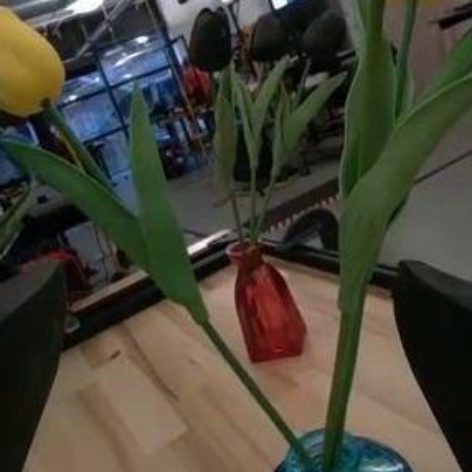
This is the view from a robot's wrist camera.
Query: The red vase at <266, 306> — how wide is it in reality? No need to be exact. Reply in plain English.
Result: It's about 51 mm across.
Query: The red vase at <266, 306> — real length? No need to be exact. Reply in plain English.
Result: About 105 mm, I think.
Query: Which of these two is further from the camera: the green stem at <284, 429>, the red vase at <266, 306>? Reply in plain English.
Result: The red vase lies farther out.
